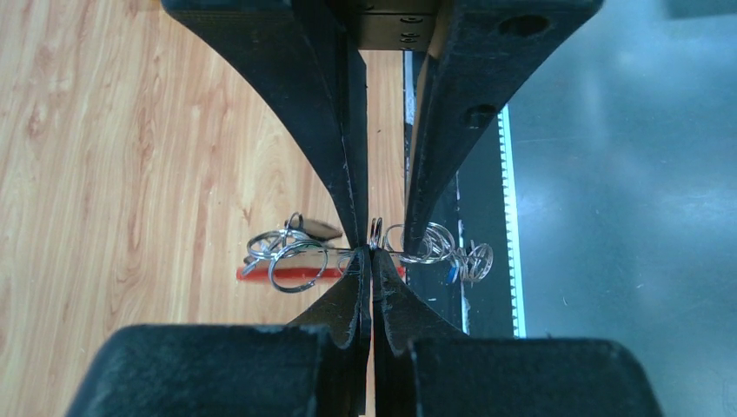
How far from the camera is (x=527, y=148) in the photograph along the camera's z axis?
0.460 meters

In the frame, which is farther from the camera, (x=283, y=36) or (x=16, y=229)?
(x=16, y=229)

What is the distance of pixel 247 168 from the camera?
500 millimetres

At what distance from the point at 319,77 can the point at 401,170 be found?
1.313 feet

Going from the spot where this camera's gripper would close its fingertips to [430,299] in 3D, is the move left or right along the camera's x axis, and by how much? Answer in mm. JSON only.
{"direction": "right", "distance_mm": 65}

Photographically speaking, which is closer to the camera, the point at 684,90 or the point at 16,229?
the point at 684,90

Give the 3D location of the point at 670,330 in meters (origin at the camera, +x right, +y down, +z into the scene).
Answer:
(0.317, 0.127, 0.398)

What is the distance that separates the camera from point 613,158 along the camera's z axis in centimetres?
44.6

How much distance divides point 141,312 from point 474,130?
1.696ft

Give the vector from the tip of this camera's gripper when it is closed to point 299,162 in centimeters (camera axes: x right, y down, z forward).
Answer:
(-9.8, -8.2, 34.3)

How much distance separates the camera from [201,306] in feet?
1.525

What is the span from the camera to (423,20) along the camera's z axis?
0.316ft

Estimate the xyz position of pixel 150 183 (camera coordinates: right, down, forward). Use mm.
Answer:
(-308, -39, 511)

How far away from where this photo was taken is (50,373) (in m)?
0.467

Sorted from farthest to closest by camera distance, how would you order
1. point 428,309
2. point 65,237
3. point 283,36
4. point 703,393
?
point 65,237 → point 703,393 → point 428,309 → point 283,36

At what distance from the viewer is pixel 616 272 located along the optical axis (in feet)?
1.369

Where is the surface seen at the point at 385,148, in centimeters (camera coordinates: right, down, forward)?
(1.3, -8.1, 48.5)

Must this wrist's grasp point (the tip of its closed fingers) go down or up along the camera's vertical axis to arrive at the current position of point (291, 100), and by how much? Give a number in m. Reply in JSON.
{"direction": "up", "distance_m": 0.044}

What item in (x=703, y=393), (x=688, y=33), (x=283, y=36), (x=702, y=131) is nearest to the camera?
(x=283, y=36)

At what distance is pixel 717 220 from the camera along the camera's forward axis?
0.418 metres

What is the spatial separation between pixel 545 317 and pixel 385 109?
0.318 metres

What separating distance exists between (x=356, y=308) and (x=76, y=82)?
691 millimetres

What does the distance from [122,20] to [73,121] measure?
17.7 centimetres

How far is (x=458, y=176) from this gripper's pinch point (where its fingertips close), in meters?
0.333

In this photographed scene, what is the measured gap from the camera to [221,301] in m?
0.463

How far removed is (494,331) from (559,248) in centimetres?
12.1

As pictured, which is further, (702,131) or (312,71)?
(702,131)
